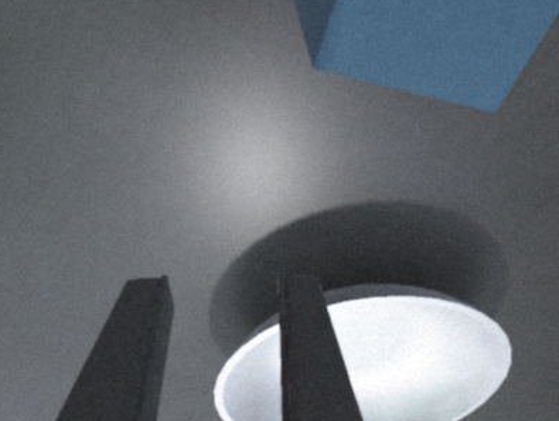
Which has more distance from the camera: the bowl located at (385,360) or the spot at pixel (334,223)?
The bowl located at (385,360).
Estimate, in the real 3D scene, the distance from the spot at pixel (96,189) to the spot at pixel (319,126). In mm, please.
About 75 mm.
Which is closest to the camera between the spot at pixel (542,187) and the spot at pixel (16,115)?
The spot at pixel (16,115).
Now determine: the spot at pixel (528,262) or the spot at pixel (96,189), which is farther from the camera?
The spot at pixel (528,262).
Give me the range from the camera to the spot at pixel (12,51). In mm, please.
About 132 mm.
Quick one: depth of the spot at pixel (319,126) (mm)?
About 154 mm.
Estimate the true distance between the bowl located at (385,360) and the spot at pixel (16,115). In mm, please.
About 190 mm.
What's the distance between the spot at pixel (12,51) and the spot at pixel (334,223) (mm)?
About 114 mm.
